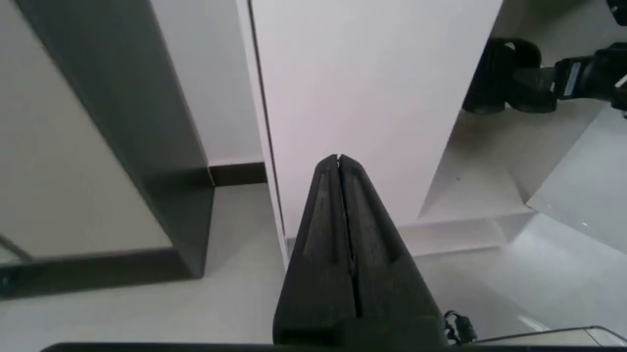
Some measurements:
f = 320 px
How far away does the point at column 68, row 307 sit from the point where this was shot in centimetres? 57.7 centimetres
Which is more close to camera, the floor at column 118, row 303 or the point at column 286, row 17? the point at column 286, row 17
the depth at the point at column 497, row 248 in centimetres? 65.2 centimetres
